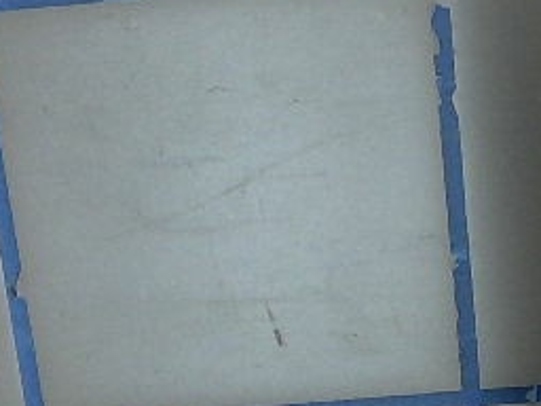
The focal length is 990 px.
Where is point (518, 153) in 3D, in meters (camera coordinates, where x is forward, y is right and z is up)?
(0.501, 0.127, 0.025)

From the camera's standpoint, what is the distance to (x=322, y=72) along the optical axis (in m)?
0.504

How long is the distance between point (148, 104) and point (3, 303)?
0.140m

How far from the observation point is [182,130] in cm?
52.6

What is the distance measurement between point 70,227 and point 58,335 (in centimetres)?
6.3

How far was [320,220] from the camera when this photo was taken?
0.531 meters

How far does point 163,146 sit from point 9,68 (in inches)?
3.41

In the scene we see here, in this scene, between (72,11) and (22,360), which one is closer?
(72,11)

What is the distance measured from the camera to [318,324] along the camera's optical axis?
0.552 meters

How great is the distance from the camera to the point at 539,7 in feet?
1.555

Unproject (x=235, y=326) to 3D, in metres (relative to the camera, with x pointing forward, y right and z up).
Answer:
(0.559, -0.018, -0.066)

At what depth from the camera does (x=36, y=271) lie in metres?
0.566

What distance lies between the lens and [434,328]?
54.2 cm

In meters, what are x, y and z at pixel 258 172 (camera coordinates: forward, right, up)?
(0.528, -0.006, 0.016)

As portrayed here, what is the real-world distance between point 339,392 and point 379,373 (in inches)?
0.98

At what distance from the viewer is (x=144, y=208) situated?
0.544m

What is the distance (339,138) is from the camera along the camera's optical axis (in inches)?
20.25

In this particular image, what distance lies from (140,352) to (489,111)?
232mm

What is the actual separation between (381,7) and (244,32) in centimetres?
7.1
